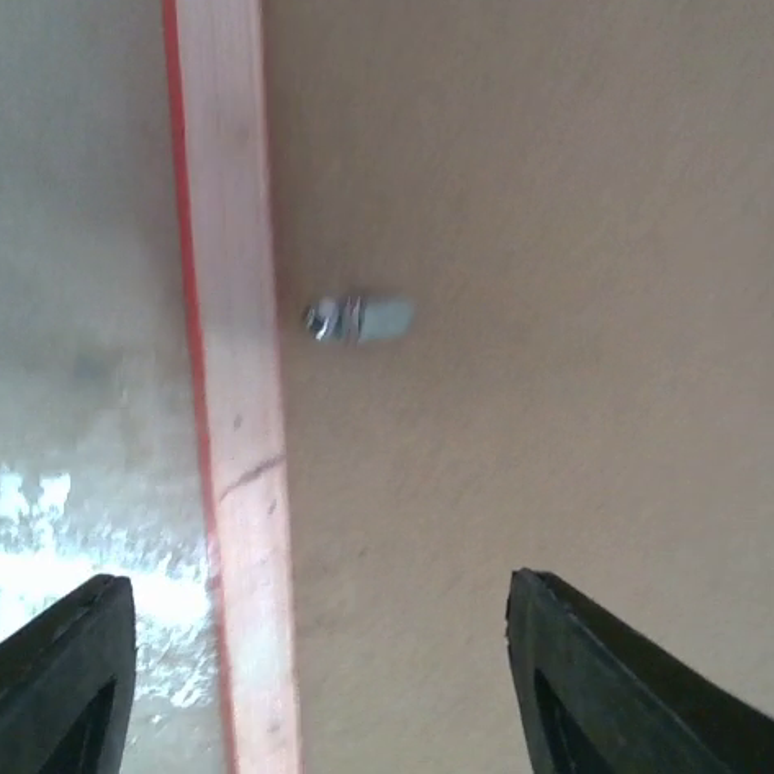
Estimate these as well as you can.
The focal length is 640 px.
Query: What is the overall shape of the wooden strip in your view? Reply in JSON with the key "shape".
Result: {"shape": "long, straight and narrow"}
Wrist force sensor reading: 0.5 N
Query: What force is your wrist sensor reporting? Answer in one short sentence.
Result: My wrist force sensor reads 0.5 N.
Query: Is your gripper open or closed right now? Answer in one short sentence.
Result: My gripper is open.
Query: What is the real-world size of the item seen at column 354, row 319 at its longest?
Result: 2.5 cm
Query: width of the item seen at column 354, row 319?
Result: 1.1 cm
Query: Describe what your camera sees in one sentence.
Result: Looking down between two dark gripper fingers, I see a small shiny metallic object on a plain brown surface, beside a pale wooden strip with a red edge and a shiny grey surface on its left.
